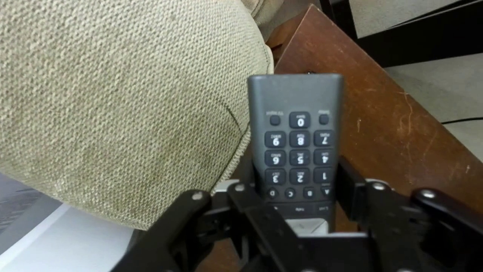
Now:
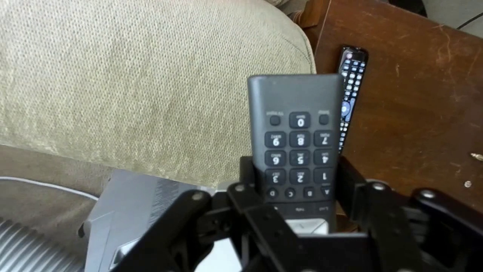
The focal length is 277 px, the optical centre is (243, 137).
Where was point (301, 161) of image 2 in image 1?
moved
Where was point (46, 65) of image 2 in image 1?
out of view
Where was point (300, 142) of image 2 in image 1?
moved
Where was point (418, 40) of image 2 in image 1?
[383, 99]
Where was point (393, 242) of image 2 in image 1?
on the gripper
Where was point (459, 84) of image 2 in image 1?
[415, 164]
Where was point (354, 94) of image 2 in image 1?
hidden
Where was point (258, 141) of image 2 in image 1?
moved
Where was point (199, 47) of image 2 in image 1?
out of view
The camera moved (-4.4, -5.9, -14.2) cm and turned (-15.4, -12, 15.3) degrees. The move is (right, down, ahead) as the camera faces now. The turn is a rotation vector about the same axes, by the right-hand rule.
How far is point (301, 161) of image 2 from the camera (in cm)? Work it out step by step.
Same point in image 1: it moved, so can't triangulate
Depth by eye ≈ 14.9 cm
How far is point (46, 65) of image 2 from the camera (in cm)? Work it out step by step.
Same point in image 1: out of view, so can't triangulate
Depth by eye ≈ 27.3 cm
